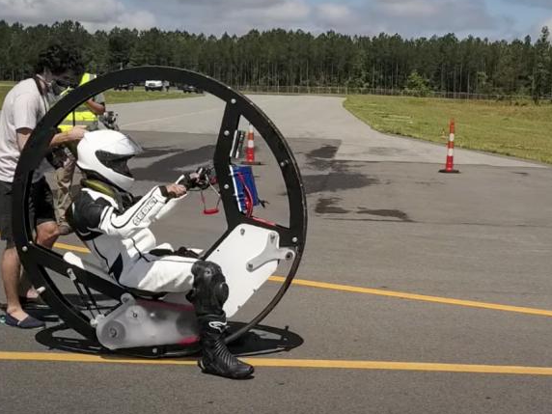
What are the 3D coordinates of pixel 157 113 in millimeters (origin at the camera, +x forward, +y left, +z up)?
(38336, 5433, 4303)

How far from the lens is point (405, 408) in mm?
4616

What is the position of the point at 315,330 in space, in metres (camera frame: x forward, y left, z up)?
(6.12, -0.29, -0.91)

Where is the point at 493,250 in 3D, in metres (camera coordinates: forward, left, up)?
(9.56, -2.50, -0.50)

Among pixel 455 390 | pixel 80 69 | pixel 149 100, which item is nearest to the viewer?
pixel 455 390

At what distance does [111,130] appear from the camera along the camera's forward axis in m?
5.19

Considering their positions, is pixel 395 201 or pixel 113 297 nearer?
pixel 113 297

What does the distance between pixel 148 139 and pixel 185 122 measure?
7881 millimetres

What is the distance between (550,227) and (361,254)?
11.7ft

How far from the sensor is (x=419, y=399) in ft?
15.6

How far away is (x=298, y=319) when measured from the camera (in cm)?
640

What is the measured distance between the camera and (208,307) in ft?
16.6

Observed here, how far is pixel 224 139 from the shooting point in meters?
5.08

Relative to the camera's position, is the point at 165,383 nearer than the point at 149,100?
Yes

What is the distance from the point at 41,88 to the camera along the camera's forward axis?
5.90 m

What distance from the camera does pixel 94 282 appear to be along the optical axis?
5.32 metres

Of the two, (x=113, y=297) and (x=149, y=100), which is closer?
(x=113, y=297)

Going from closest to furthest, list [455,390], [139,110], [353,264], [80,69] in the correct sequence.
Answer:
[455,390] → [80,69] → [353,264] → [139,110]

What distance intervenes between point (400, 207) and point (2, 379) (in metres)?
8.74

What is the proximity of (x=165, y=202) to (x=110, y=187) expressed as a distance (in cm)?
49

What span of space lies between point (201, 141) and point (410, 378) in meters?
20.0

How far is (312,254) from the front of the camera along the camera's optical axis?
9.05 m

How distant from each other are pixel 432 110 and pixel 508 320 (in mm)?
62851
